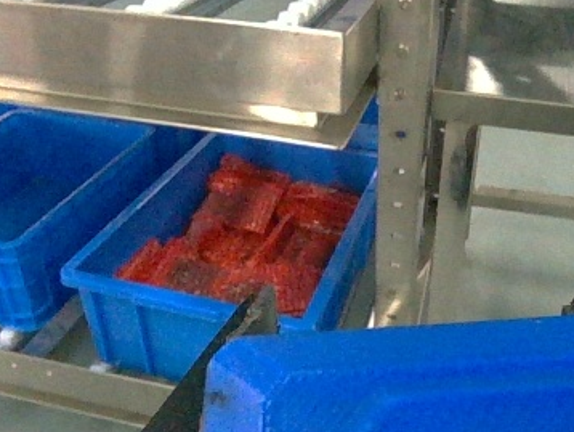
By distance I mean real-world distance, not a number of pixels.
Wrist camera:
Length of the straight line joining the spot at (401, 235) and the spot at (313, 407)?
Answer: approx. 717 mm
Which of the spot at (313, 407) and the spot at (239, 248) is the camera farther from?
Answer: the spot at (239, 248)
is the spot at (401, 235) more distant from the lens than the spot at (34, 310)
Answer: no
